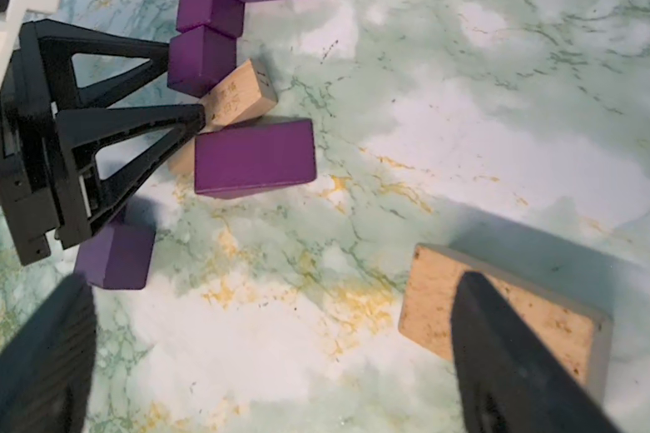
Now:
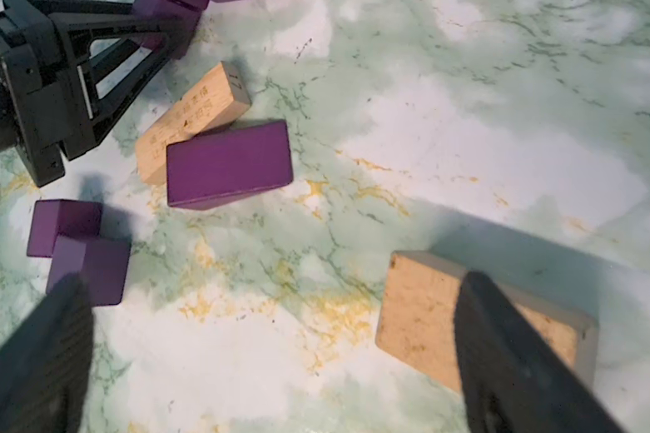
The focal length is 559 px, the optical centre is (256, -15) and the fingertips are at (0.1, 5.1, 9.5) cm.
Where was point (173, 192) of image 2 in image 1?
[200, 180]
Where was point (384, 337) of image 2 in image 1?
[407, 324]
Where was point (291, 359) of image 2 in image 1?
[312, 345]
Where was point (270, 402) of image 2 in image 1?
[291, 386]
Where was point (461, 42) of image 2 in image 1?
[485, 48]
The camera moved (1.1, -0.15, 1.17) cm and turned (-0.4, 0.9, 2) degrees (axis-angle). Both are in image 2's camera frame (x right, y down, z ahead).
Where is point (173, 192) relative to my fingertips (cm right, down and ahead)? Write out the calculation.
Same point in image 1: (200, 180)
Lens distortion: small
With the camera's turn undone = (200, 180) rotated by (0.4, -0.9, -2) degrees = (198, 178)
Disparity in x = 198 - 173 = 25 px
Pixels from centre = 198 - 256 = -58 px
Depth = (focal length * move right - pixels from centre * move ahead) / disparity = (559 * 1.1 - (-58) * 1.17) / 25 = (614.9 - (-67.86)) / 25 = 682.76 / 25 = 27.3 cm
Right of the camera: about -4.1 cm
Down from the camera: about 9.4 cm
Offset = (right, down, depth) - fingertips = (-4.1, 9.4, 27.3) - (0.1, 5.1, 9.5) = (-4.2, 4.3, 17.8) cm
Between the fingers? no
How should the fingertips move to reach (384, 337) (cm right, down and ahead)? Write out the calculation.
Same point in image 1: (407, 324)
Lens distortion: small
With the camera's turn undone = (407, 324) rotated by (0.4, -0.9, -2) degrees = (409, 312)
Disparity in x = 409 - 384 = 25 px
Pixels from centre = 409 - 256 = 153 px
Depth = (focal length * move right - pixels from centre * move ahead) / disparity = (559 * 1.1 - 153 * 1.17) / 25 = (614.9 - 179.01) / 25 = 435.89 / 25 = 17.4 cm
Right of the camera: about 4.0 cm
Down from the camera: about 10.2 cm
Offset = (right, down, depth) - fingertips = (4.0, 10.2, 17.4) - (0.1, 5.1, 9.5) = (3.9, 5.1, 7.9) cm
Between the fingers? no
